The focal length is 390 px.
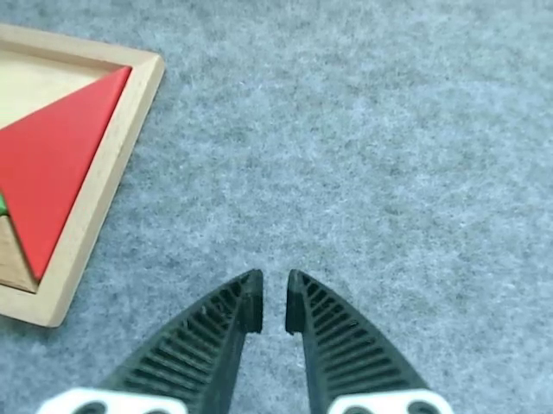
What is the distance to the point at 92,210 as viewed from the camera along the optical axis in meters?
0.155

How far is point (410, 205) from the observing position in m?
0.159

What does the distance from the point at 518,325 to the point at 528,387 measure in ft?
0.070

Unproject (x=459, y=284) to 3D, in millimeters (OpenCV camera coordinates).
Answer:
(66, 29, 149)

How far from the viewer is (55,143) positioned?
6.38 inches

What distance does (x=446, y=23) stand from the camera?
18.5 centimetres

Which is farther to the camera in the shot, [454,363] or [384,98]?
[384,98]

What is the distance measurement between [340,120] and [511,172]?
0.240 ft

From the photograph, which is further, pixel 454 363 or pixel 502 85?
pixel 502 85

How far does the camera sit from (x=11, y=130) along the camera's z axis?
0.538 feet

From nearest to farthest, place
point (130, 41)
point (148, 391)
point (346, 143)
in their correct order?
point (148, 391)
point (346, 143)
point (130, 41)

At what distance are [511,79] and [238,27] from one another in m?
0.128

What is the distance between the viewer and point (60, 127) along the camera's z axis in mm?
164

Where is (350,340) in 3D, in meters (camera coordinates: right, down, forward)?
(0.016, 0.032, 0.095)

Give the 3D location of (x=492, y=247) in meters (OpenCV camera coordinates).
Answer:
(0.080, 0.015, 0.153)

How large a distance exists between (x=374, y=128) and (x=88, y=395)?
0.460ft

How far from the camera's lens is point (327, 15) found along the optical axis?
0.619ft

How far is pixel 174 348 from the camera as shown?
94 mm

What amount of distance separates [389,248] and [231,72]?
0.349ft

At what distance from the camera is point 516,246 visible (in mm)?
152

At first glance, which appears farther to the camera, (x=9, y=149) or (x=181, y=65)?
(x=181, y=65)

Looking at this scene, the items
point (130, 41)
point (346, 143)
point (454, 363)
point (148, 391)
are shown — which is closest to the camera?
point (148, 391)

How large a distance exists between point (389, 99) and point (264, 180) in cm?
6.7
